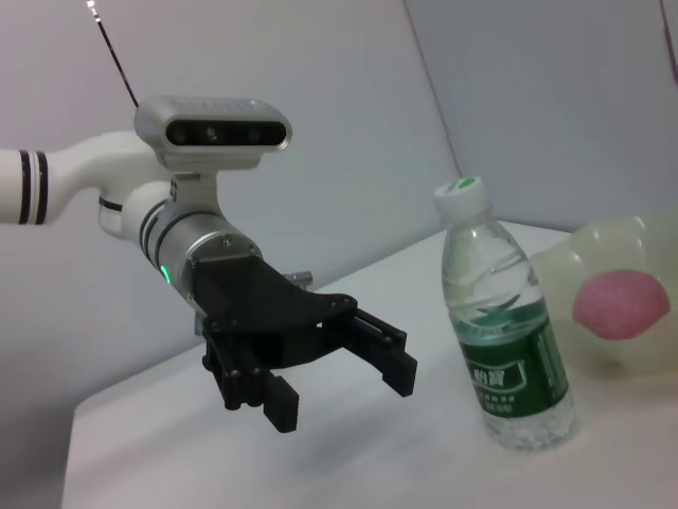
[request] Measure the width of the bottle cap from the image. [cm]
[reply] Approximately 3.0 centimeters.
